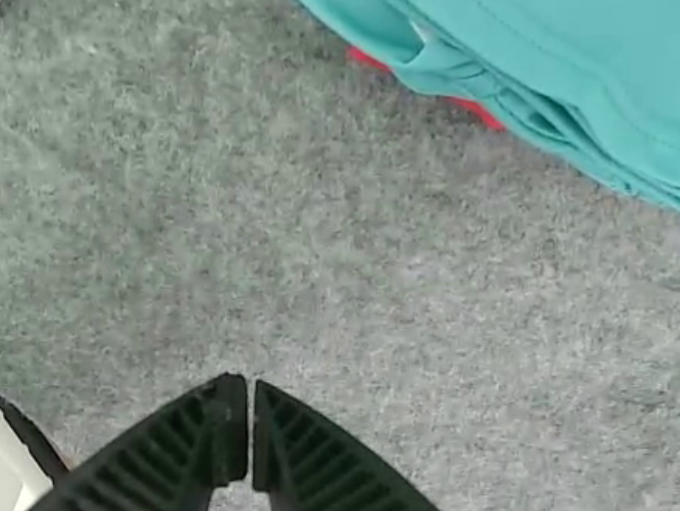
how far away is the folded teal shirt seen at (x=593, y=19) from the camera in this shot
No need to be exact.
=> 7 inches
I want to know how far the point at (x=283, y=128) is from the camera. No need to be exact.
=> 9 inches
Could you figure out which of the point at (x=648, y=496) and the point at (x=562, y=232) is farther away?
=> The point at (x=648, y=496)
